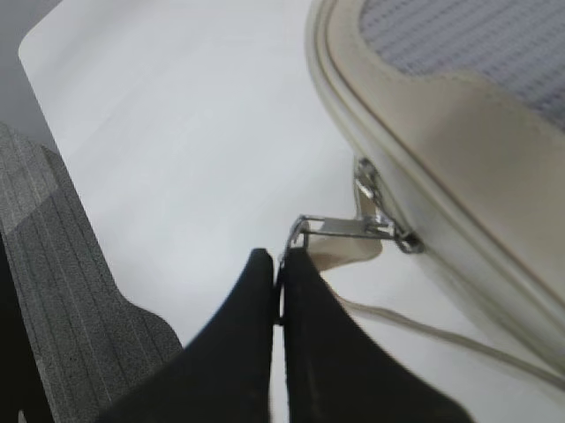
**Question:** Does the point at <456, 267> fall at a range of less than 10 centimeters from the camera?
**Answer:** No

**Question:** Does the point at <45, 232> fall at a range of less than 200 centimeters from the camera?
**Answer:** Yes

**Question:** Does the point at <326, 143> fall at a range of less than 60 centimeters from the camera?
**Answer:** Yes

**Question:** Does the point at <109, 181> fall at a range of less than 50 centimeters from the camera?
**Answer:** Yes

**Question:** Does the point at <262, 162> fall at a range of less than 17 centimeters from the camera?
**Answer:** No

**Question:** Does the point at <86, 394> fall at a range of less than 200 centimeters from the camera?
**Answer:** Yes

